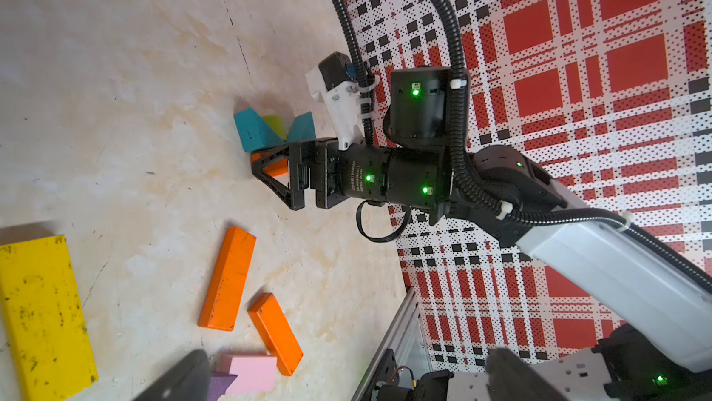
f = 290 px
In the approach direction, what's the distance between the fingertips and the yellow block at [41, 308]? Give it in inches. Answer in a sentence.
The along-axis distance from the fingertips to the yellow block at [41, 308] works out to 2.2 in.
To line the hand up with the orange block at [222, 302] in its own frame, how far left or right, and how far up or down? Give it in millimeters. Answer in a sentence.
The gripper should go 114 mm to the left and 106 mm down.
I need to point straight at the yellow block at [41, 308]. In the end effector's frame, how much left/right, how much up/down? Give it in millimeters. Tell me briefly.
It's 173 mm to the left and 35 mm down.
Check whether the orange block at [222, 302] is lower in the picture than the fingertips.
No.
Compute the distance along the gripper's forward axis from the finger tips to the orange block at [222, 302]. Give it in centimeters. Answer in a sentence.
Projected onto the approach axis, the distance from the fingertips to the orange block at [222, 302] comes to 13.3 cm.
